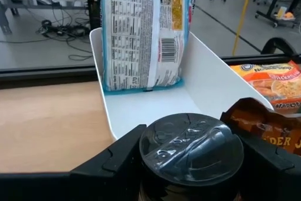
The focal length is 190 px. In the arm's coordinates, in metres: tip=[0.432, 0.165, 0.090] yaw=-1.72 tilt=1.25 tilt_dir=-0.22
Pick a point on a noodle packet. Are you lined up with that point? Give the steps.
Noodle packet: pixel (143, 38)
Where the gripper would land if lowered vertically: (156, 199)
Offset right in the picture ≈ -0.034 m
Offset up in the picture ≈ 0.145 m
Picture right, in the arm's axes = (cos(yaw), sin(yaw)) = (cos(-1.72), sin(-1.72)) = (-0.149, -0.989)
Picture up, in the arm's axes = (-sin(yaw), cos(yaw)) = (0.989, -0.149)
Move = offset right * picture right + offset up * picture up = -0.034 * (-0.149, -0.989) + 0.145 * (0.989, -0.149) = (0.148, 0.012) m
Target = tip + move = (0.432, 0.165) + (0.148, 0.012) = (0.580, 0.177) m
Distance to move = sqrt(0.148^2 + 0.012^2) = 0.148 m
Lined up (within 0.02 m)? 0.148 >= 0.02, so no
